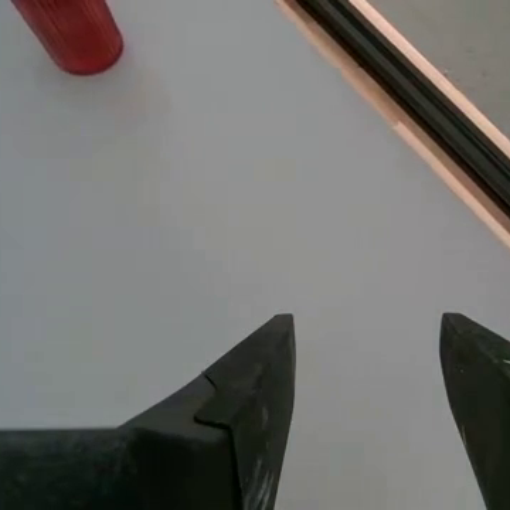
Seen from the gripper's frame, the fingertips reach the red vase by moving 6.8 inches to the left, 3.7 inches up and 8.9 inches forward.
